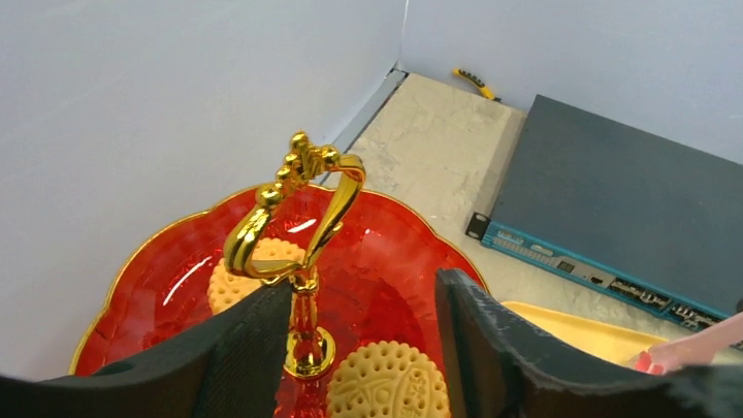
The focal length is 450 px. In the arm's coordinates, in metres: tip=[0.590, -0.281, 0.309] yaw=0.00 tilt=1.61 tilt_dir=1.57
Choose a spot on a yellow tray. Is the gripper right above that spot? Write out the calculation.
Yellow tray: at (610, 342)
Where the gripper would land: (363, 343)
Gap right in the image: about 0.262 m
Gap up in the image: about 0.133 m
Image right, in the arm's axes = (cos(yaw), sin(yaw)) = (cos(0.00), sin(0.00)) = (1.000, 0.000)
Image up, in the arm's axes = (-sin(yaw), cos(yaw)) = (0.000, 1.000)
Move = gap right * image right + gap up * image up = 0.262 * (1.000, 0.000) + 0.133 * (0.000, 1.000) = (0.262, 0.133) m
Goal = tip + move = (0.590, -0.281) + (0.262, 0.133) = (0.852, -0.148) m
Distance to move = sqrt(0.262^2 + 0.133^2) = 0.294 m
Lined up (within 0.02 m)? 0.294 >= 0.02, so no
